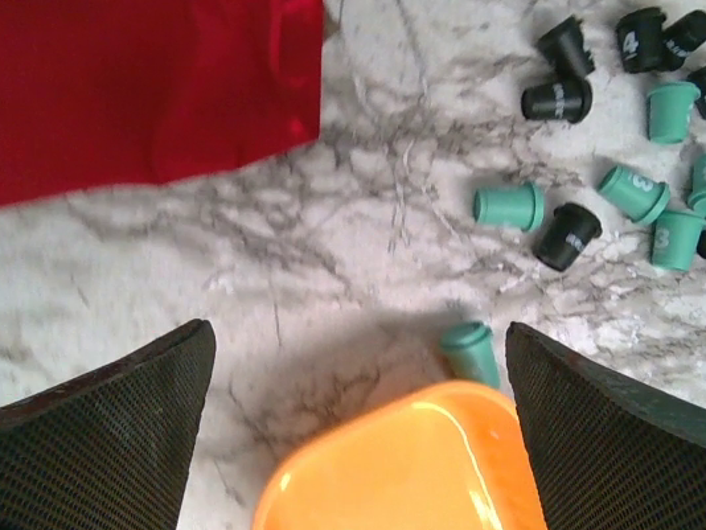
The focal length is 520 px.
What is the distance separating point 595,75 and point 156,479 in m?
0.430

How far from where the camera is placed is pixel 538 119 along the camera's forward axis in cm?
37.9

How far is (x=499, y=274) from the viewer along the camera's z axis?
367 mm

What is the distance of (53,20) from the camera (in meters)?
0.243

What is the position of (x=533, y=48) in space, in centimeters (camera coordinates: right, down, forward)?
(14.1, -16.9, 40.1)

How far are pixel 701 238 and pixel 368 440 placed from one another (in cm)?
30.3

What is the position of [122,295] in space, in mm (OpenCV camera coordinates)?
(-139, 18, 313)

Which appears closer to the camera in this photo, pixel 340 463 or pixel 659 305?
pixel 340 463

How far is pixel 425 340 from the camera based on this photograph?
349 millimetres

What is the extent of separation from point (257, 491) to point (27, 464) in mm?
267

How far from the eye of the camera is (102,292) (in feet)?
1.020

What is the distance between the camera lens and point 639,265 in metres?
0.393

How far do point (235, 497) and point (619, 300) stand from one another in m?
0.304

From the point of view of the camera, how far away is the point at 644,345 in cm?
38.4

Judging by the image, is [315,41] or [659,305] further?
[659,305]

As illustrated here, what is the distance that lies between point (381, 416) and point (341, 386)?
6.8cm

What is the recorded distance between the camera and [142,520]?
104mm

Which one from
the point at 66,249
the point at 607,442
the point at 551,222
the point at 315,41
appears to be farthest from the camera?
the point at 551,222

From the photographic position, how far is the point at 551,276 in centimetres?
37.6

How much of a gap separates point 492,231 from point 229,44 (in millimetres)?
217

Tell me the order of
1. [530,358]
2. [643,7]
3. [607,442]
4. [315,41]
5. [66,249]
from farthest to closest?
[643,7], [315,41], [66,249], [530,358], [607,442]

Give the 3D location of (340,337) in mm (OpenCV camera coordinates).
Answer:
(-8, 47, 337)

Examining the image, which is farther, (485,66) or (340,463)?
(485,66)
